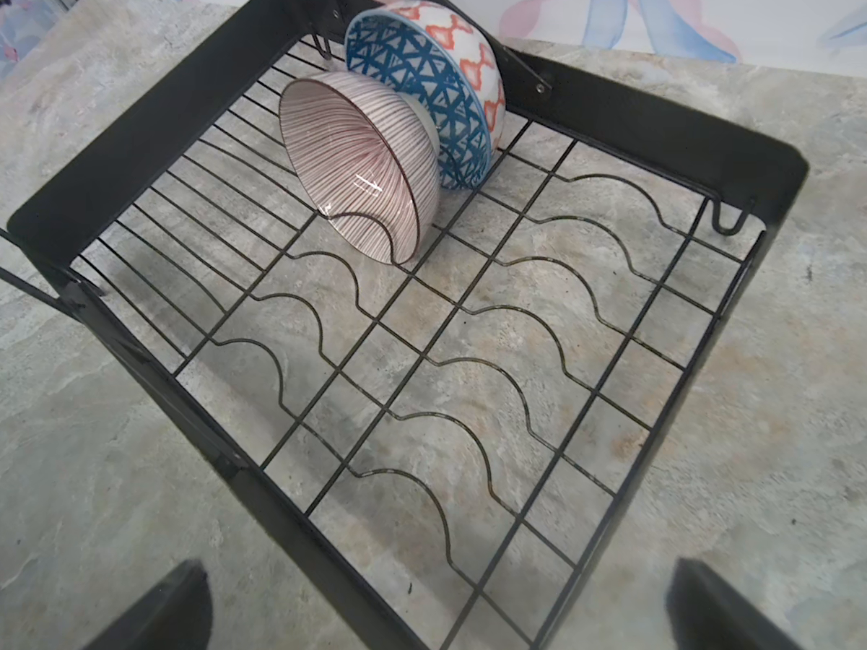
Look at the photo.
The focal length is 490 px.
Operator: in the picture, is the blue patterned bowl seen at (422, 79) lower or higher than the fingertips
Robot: higher
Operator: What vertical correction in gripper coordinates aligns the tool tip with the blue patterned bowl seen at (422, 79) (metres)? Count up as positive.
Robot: 0.073
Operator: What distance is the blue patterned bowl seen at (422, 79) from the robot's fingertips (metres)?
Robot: 0.241
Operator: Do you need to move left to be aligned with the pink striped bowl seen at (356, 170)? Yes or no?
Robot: yes
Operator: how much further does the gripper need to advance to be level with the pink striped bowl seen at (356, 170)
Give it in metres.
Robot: 0.274
